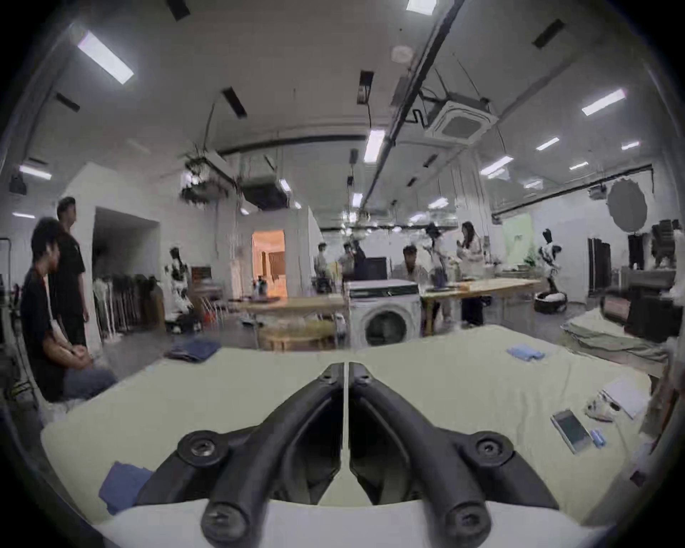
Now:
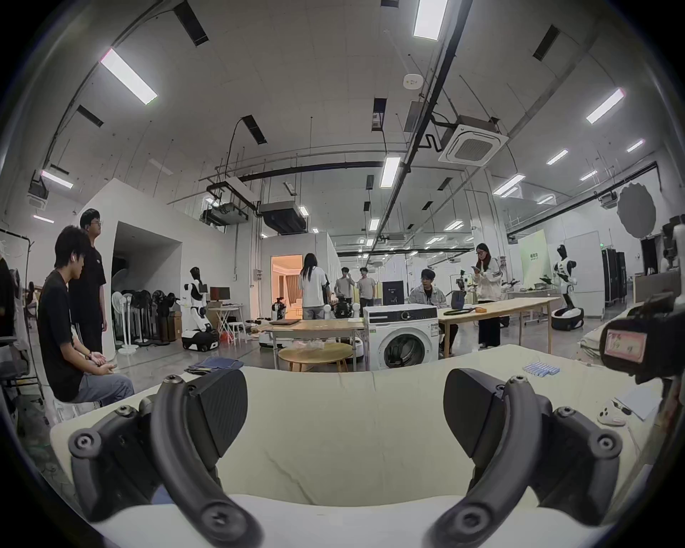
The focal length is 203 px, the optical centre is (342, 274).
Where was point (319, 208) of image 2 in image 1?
[301, 182]
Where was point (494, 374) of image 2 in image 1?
[477, 355]
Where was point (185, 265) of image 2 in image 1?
[165, 246]
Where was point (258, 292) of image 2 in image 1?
[240, 269]
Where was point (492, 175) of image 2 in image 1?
[480, 155]
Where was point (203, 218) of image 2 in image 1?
[181, 196]
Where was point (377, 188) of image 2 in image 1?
[361, 162]
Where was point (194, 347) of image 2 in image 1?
[177, 330]
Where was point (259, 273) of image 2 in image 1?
[241, 250]
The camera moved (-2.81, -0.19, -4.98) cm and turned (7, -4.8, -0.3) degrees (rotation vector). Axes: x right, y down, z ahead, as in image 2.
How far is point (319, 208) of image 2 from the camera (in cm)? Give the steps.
Same point in image 1: (301, 182)
Lens distortion: too large to triangulate
Depth ≈ 940.5 cm
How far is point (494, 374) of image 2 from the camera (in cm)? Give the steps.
Same point in image 1: (477, 355)
Lens distortion: too large to triangulate
Depth ≈ 69.9 cm
